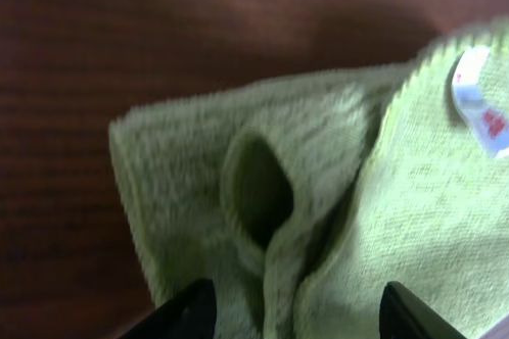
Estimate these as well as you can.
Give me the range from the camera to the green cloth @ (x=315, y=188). 8.8 cm.
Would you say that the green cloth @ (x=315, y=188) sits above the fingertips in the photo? Yes.
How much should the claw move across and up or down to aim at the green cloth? Right by 0.6 cm, up by 3.1 cm.
